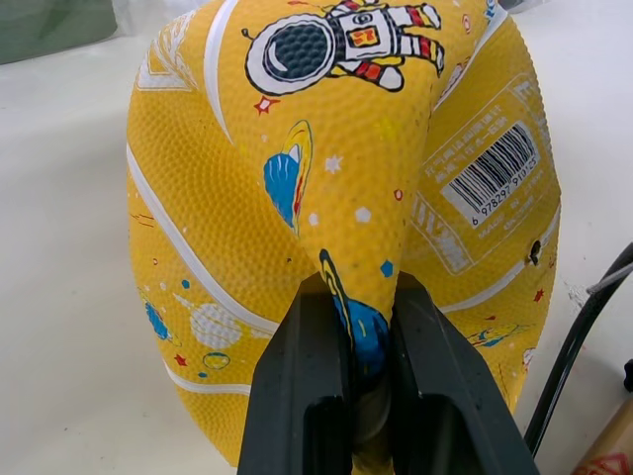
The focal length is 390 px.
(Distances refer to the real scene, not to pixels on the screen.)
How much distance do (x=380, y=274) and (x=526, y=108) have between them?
8.2 cm

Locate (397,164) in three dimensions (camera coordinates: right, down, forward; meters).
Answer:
(0.013, -0.012, 0.065)

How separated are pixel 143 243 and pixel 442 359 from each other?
0.091 metres

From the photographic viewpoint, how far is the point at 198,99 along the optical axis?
10.0 cm

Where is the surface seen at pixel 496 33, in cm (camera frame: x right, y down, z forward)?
(4.8, -5.4, 10.2)

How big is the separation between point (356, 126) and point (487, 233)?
66 mm

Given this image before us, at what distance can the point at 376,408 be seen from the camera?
6.6 cm

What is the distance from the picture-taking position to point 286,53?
0.256 ft

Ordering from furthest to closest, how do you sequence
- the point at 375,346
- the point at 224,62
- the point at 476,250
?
the point at 476,250 > the point at 224,62 > the point at 375,346

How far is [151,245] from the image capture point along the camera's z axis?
0.113 metres

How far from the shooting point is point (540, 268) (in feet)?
0.401

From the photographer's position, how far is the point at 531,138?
113 millimetres

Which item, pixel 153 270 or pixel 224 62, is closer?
pixel 224 62

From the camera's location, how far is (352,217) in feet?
0.206

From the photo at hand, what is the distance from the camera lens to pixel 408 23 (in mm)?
76

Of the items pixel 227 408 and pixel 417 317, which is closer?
pixel 417 317

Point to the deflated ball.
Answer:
(336, 198)

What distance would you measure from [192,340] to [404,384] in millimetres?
78
